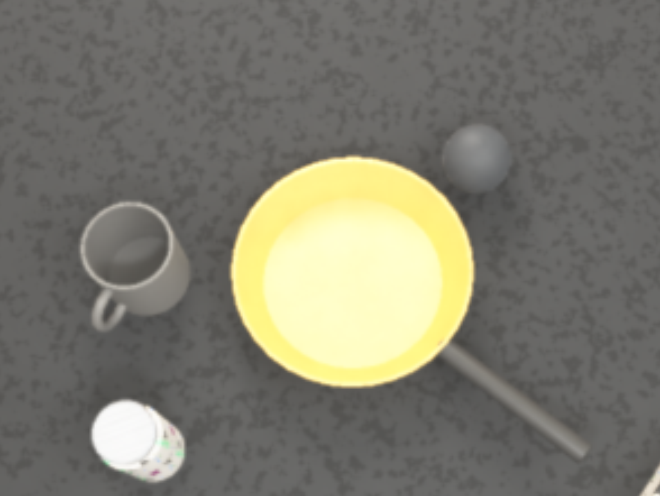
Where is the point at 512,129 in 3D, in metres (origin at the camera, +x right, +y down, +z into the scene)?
(0.200, -0.129, 1.006)

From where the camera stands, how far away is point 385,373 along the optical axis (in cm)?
88.3

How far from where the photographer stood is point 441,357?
34.75 inches

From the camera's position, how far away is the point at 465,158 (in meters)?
0.925

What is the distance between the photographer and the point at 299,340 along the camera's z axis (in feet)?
3.044

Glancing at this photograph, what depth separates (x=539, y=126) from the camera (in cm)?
100.6

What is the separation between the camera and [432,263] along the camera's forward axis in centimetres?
95.1

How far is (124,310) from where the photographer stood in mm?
926

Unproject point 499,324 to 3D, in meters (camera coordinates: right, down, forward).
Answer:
(0.174, 0.078, 0.931)

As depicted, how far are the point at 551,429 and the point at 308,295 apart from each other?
0.281m

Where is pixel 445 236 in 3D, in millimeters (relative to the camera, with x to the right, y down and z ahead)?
(119, -11, 940)

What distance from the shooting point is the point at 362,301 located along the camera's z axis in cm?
94.0

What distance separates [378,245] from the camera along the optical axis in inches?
37.81
